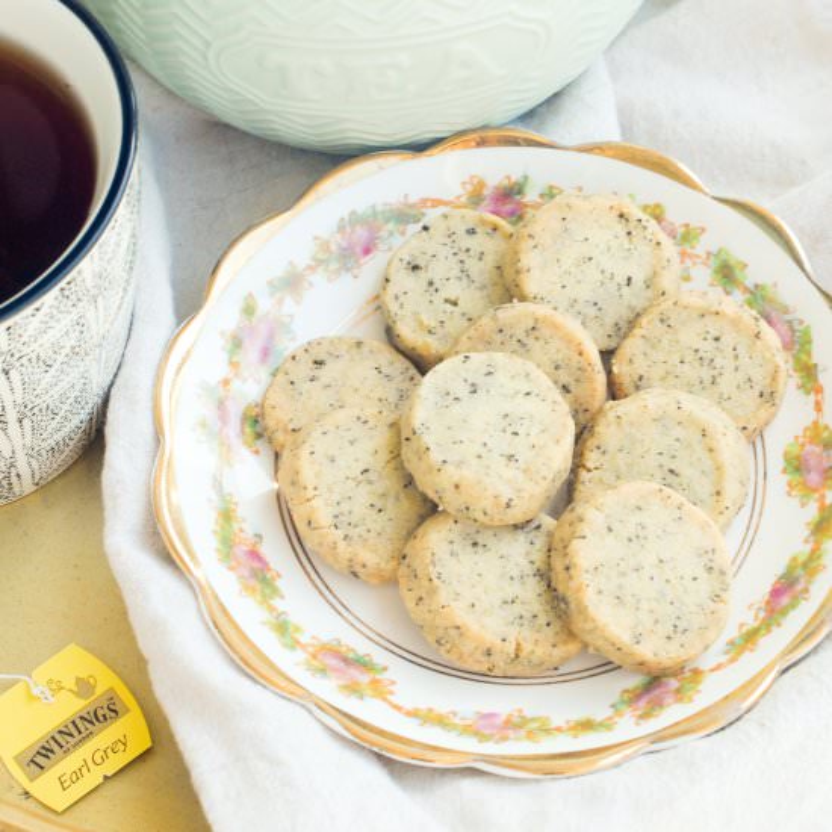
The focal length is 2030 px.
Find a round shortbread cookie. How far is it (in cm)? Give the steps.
Pixel: (642, 577)
Endpoints: (592, 495), (692, 658)
Size in the image = sqrt((692 - 592)**2 + (658 - 495)**2) = 191 px
Actual size ~ 4.5 cm
Distance from the camera = focal length * actual size / size in the image = 2030 * 4.5 / 191 = 47.8 cm
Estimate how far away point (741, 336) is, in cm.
51.5
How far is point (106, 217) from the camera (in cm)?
45.4
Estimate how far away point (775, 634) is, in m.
0.488
